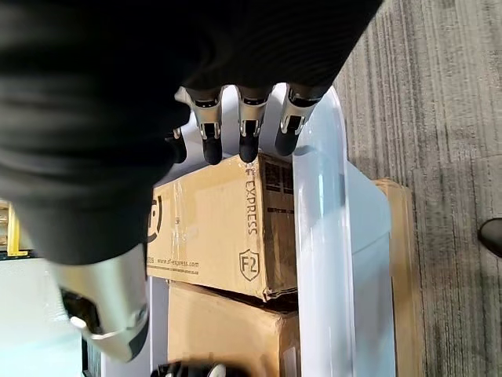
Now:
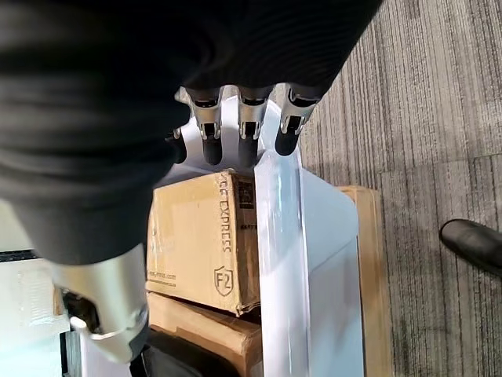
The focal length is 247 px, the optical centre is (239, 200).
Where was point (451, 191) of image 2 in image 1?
[491, 188]
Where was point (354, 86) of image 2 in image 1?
[382, 80]
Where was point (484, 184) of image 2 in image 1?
out of view
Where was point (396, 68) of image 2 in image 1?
[429, 60]
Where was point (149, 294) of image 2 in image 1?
[172, 283]
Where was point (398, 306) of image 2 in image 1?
[432, 312]
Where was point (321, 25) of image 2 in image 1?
on the gripper
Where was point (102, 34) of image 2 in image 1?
on the gripper
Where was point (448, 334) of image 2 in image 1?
[488, 344]
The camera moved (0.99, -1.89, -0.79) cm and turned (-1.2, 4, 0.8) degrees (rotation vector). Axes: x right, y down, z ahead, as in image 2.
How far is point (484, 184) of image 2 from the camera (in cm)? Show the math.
Match in image 1: out of view, so can't triangulate
Depth by eye ≈ 42.8 cm
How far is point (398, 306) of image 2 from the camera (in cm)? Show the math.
Match in image 1: (432, 312)
Lens distortion: small
With the camera's turn undone = (432, 312) rotated by (1.2, -4, -0.8) degrees = (405, 298)
Parallax in y = 298 - 306 = -8 px, too small to triangulate
Depth by eye ≈ 50.4 cm
